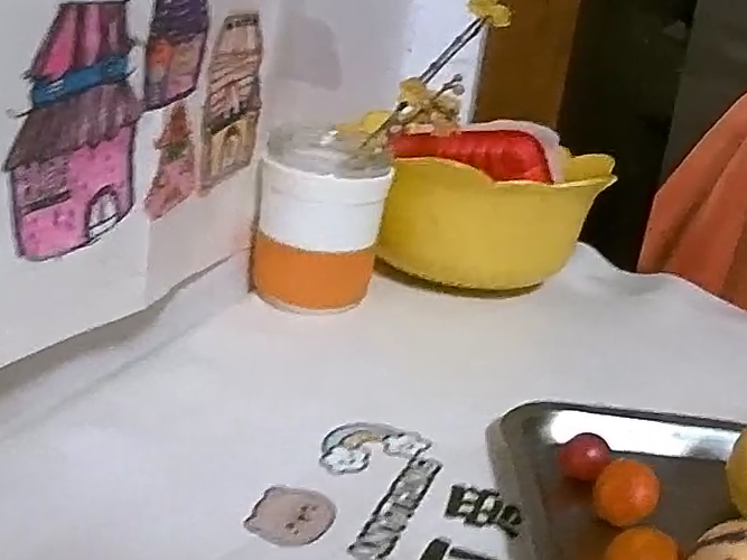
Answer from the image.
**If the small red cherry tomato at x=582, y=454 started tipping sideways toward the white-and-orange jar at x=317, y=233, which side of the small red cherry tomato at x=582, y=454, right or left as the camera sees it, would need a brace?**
Left

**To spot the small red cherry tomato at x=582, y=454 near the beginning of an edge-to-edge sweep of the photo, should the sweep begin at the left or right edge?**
Right

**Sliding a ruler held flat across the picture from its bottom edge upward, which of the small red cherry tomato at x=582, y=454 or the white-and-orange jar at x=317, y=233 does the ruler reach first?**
The small red cherry tomato

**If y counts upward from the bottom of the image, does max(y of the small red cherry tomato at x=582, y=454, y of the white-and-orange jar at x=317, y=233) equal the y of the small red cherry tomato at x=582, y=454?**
No

